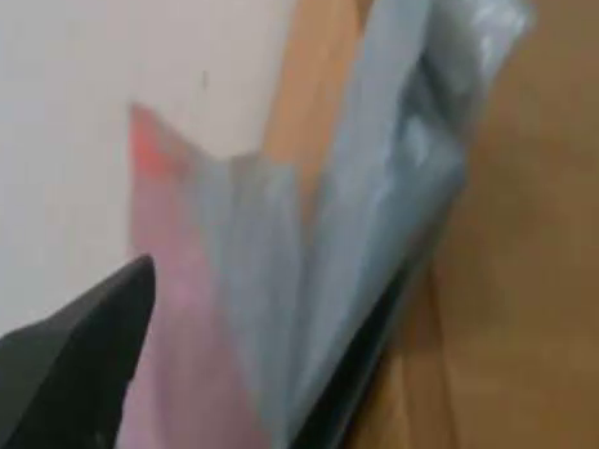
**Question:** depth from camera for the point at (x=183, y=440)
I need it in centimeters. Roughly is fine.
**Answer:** Depth: 13 centimeters.

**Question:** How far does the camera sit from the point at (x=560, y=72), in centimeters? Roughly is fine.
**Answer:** The camera is 28 centimeters from the point at (x=560, y=72).

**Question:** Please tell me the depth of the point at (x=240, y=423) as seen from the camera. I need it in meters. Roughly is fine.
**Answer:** I'd say 0.14 meters.

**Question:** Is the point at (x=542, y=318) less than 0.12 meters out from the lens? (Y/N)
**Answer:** N

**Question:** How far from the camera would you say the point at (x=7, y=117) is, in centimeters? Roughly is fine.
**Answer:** Close to 47 centimeters.

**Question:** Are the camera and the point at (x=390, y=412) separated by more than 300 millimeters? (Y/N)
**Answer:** N

